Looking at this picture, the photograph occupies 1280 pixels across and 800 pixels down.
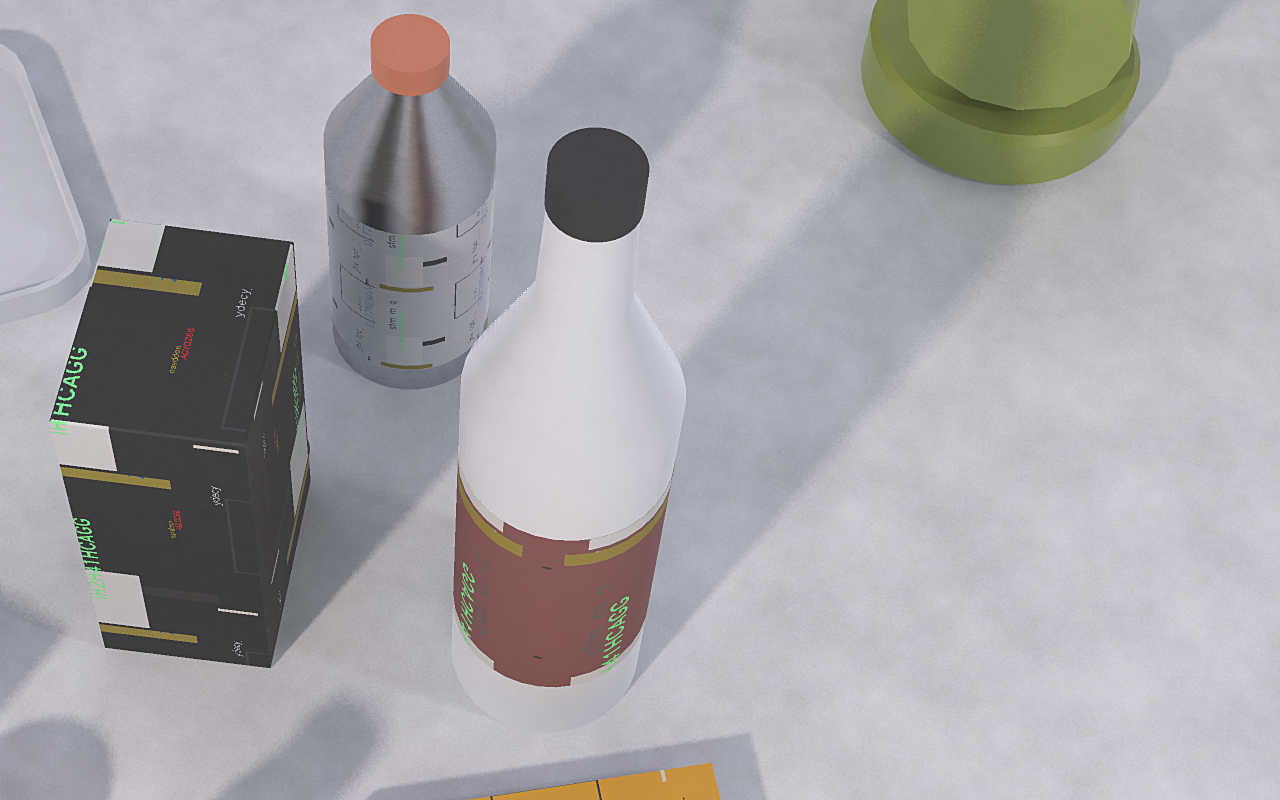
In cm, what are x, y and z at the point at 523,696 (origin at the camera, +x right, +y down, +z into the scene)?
(-4.5, 11.4, 83.5)

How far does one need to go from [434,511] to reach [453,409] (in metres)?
0.05

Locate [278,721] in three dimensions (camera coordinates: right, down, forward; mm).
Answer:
(-142, 127, 851)

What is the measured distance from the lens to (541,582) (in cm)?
76.0

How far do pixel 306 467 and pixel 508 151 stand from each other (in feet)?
0.69

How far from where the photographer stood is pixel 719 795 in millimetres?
827

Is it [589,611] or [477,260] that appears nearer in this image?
[589,611]

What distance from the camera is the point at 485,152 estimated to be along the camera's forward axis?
33.60 inches

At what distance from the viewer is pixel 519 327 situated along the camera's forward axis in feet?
2.26

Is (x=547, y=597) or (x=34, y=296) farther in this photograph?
(x=34, y=296)

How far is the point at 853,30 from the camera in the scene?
1.09 m

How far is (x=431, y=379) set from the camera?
942 millimetres

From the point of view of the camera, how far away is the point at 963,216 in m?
1.03

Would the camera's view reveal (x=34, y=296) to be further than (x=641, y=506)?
Yes

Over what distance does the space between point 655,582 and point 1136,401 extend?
0.794ft

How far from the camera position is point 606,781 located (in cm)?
82.7

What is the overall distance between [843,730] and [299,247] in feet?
1.09
